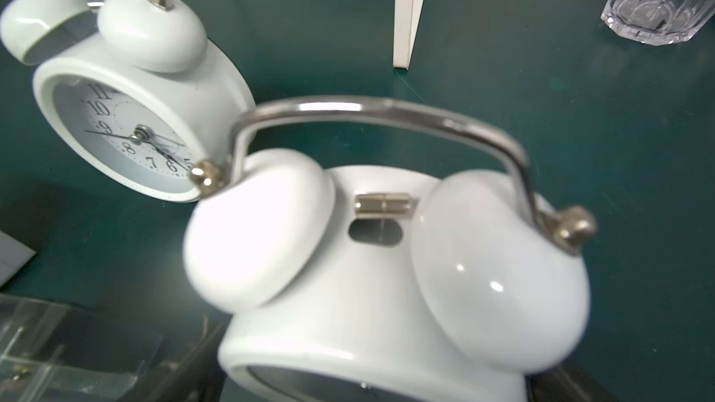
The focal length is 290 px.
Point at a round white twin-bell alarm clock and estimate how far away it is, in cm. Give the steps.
Position in the image: (401, 287)
Endpoints: (187, 226), (588, 310)
Size in the image = sqrt((588 - 187)**2 + (310 - 226)**2) = 410 px
Actual size ~ 9.0 cm
Distance from the camera = focal length * actual size / size in the image = 290 * 9.0 / 410 = 6.4 cm
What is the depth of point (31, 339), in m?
0.09
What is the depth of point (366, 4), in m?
0.31
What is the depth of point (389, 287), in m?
0.07
